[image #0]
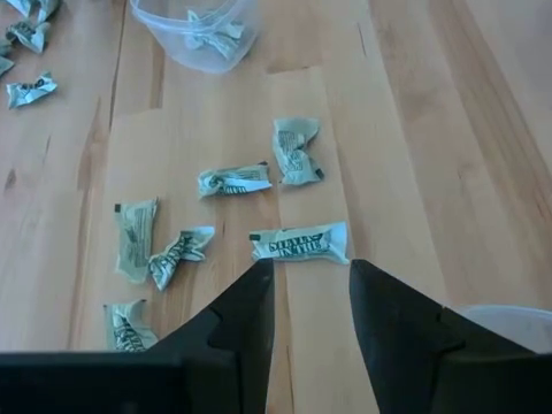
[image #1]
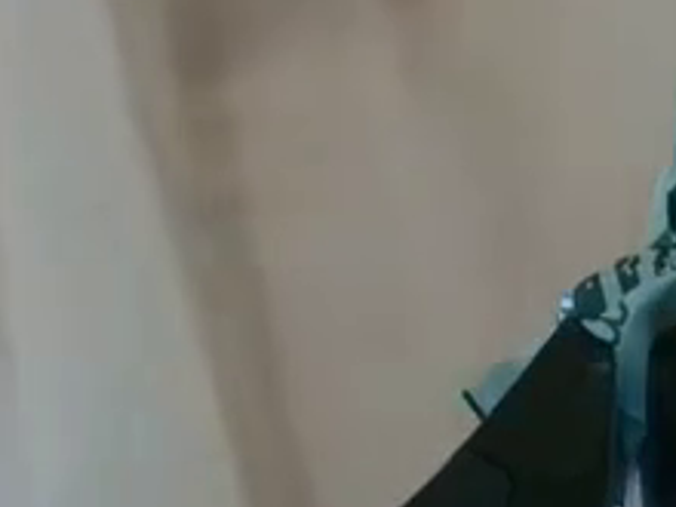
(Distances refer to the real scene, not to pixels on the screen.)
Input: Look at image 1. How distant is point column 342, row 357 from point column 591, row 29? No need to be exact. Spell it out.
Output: seventy-four millimetres
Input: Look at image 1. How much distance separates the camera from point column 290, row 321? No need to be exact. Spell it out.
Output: one hundred ninety millimetres
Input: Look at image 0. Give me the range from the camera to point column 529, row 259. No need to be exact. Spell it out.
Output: two hundred twenty-six millimetres
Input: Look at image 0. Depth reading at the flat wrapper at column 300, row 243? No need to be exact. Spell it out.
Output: two hundred thirty millimetres
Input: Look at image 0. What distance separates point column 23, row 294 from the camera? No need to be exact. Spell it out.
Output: two hundred sixty millimetres
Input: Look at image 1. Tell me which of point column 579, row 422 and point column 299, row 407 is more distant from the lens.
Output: point column 299, row 407
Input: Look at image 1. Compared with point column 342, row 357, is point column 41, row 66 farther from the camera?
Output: yep
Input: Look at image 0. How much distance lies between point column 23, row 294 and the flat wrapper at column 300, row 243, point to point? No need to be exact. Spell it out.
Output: one hundred ninety-nine millimetres
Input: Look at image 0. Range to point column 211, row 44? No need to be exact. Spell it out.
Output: two hundred ninety-four millimetres
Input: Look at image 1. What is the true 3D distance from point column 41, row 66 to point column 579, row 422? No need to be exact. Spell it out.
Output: one hundred sixty-eight millimetres
